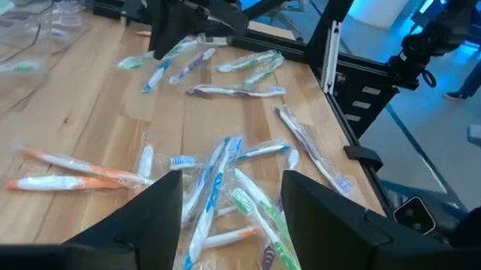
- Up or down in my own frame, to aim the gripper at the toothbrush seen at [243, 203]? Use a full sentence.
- In the gripper's frame, the vertical direction toward the toothbrush seen at [243, 203] is down.
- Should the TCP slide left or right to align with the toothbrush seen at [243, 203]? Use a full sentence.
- In this image, the toothbrush seen at [243, 203] sits on the gripper's right.
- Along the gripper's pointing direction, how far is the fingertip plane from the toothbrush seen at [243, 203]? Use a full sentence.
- For the fingertips to be even with the toothbrush seen at [243, 203], the arm must advance 16.7 centimetres.
